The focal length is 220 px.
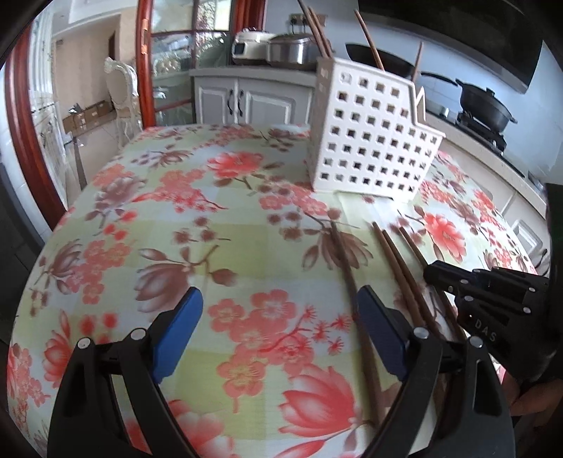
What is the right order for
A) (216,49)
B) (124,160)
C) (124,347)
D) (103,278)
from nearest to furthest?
(124,347)
(103,278)
(124,160)
(216,49)

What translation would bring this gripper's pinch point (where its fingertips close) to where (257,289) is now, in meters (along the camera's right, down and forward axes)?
(-0.017, 0.008, 0.025)

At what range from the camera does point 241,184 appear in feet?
0.81

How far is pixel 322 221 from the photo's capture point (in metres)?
0.21

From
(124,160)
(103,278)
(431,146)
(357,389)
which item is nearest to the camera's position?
(357,389)

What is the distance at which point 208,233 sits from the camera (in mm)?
188

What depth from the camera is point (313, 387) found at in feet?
0.36

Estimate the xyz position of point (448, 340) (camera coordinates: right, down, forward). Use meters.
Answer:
(0.144, 0.093, 0.127)

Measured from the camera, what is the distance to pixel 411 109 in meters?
0.16

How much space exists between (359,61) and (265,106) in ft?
1.43

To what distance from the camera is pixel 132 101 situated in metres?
1.44

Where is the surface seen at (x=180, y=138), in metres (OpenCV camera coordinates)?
(-0.181, -0.169, 0.338)

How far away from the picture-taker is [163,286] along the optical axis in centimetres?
14.7

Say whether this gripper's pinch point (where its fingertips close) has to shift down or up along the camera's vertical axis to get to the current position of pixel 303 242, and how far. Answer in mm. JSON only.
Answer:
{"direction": "up", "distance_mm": 25}

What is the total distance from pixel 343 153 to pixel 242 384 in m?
0.22

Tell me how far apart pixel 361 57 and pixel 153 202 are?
33.75 inches

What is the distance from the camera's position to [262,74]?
0.69m

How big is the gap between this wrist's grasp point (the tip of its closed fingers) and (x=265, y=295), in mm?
27

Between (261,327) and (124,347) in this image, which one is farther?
(261,327)

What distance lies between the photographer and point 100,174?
25.1cm

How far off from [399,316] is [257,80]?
0.93 m

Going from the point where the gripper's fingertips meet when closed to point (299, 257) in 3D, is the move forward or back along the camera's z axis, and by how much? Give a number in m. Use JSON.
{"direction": "forward", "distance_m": 0.049}

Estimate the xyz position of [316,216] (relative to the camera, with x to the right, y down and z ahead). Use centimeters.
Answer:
(3.6, -1.5, 21.7)

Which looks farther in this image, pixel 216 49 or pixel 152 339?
pixel 216 49

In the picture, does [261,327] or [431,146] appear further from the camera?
[431,146]

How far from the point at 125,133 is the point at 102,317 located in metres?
2.76

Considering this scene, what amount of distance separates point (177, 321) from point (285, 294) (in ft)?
0.29
